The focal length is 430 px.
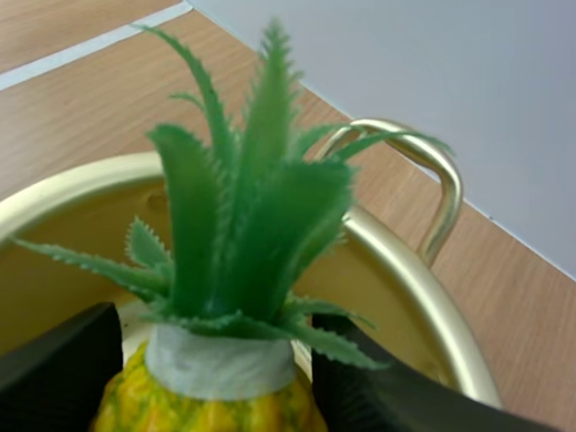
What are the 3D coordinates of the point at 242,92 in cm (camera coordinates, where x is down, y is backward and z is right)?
(-8.1, -27.9, -3.0)

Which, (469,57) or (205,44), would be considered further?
(205,44)

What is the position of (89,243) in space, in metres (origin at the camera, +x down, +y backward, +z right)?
(0.009, -0.136, -0.064)

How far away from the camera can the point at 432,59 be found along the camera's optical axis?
229 mm

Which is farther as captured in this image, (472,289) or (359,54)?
(359,54)

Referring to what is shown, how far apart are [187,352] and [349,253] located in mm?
74

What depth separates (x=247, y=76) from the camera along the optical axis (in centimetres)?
28.9

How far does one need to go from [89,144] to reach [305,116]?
0.133 meters

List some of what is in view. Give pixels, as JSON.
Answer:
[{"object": "pineapple", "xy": [215, 423]}, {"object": "green crown", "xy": [252, 214]}]

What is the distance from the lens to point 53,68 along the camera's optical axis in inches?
9.87

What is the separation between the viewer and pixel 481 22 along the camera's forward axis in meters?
0.203

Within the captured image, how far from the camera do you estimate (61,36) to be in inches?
10.55

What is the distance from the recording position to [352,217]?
14.5cm

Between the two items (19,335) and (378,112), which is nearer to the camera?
(19,335)

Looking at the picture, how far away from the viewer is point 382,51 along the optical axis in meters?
0.245

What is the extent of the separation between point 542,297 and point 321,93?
7.10 inches

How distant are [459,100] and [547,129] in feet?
0.146

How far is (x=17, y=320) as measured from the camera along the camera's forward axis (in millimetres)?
131
